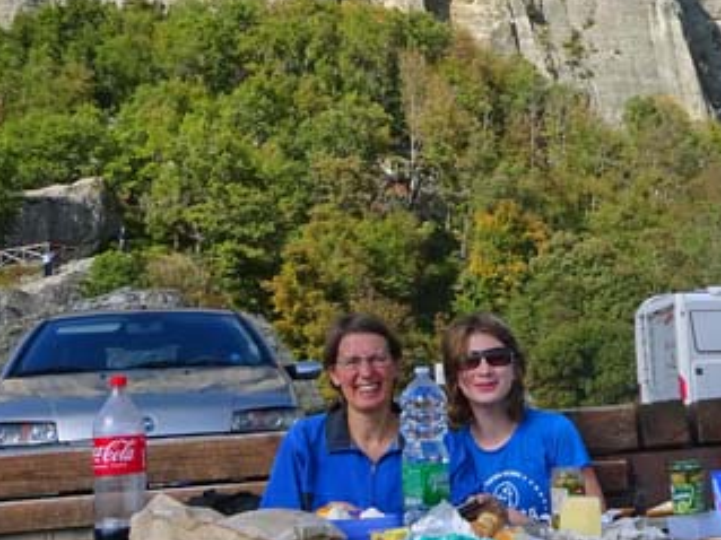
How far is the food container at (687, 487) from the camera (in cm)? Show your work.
Opposite edges: (689, 459), (689, 515)
Physical size ≈ 11.9 cm
Apparent size = 515 − 459 = 56 px
Focal length ≈ 1370 px
Depth = focal length × physical size / apparent size = 1370 × 11.9 / 56 = 291.1 cm
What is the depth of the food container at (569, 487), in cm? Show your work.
Opposite edges: (557, 467), (557, 512)
Physical size ≈ 10.7 cm
Apparent size = 512 − 467 = 45 px
Depth = focal length × physical size / apparent size = 1370 × 10.7 / 45 = 325.8 cm
